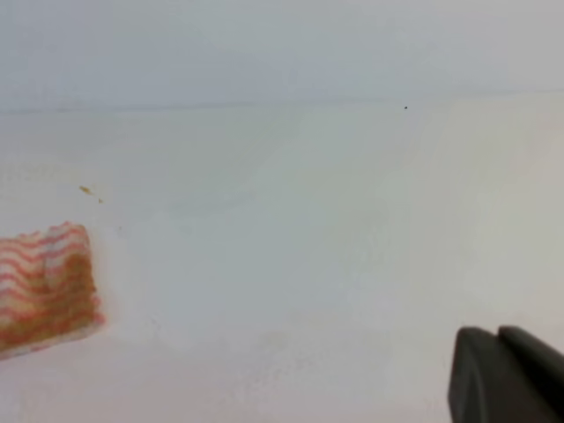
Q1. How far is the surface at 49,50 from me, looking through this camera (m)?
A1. 0.525 meters or so.

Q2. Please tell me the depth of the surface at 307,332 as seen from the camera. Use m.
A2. Around 0.324 meters.

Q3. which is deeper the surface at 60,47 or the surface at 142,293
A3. That would be the surface at 60,47.

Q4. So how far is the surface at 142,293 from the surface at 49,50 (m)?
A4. The distance is about 0.309 meters.

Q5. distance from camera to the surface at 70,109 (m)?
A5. Around 0.562 meters.

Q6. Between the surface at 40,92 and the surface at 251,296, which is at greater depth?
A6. I think the surface at 40,92.

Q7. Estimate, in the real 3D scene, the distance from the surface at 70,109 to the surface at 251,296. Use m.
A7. approx 0.335 meters

